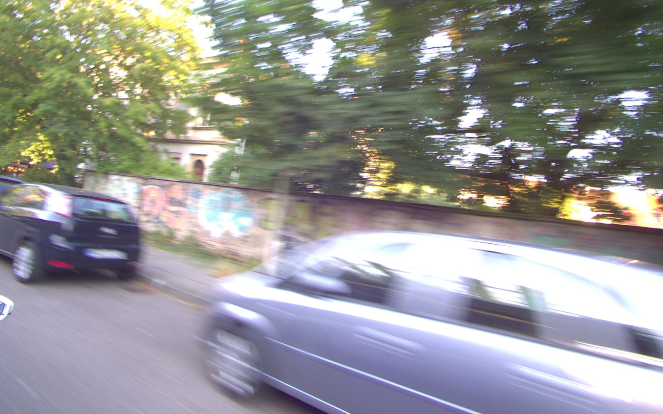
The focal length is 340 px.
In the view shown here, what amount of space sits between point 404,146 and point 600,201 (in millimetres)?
8819

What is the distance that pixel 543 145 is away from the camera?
15.6ft

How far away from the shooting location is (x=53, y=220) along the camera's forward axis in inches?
199

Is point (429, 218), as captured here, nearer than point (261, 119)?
No

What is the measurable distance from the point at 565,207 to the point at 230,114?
7.21 metres

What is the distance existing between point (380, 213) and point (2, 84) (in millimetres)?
16320

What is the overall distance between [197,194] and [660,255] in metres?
10.8

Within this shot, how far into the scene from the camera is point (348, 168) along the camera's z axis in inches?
435

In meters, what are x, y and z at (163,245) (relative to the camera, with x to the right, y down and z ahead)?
(-5.34, 0.90, 10.74)

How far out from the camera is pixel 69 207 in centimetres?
529

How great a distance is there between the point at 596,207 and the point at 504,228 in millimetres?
7127

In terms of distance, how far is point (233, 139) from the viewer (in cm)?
739

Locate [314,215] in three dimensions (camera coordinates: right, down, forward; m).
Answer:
(-0.46, -0.03, 8.39)

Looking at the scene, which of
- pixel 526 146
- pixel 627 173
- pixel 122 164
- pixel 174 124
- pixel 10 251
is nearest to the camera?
pixel 526 146

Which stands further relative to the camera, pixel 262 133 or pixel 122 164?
pixel 122 164

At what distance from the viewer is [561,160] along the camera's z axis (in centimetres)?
696

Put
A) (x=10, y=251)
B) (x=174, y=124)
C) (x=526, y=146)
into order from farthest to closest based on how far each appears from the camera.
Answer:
(x=174, y=124) → (x=10, y=251) → (x=526, y=146)

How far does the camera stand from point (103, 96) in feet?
46.9

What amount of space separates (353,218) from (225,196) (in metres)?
4.33

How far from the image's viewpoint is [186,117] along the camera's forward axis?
18623 mm

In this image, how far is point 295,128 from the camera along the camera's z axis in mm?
6011

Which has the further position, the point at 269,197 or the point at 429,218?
the point at 269,197

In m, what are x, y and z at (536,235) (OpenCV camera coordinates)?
(3.56, 0.32, 5.97)
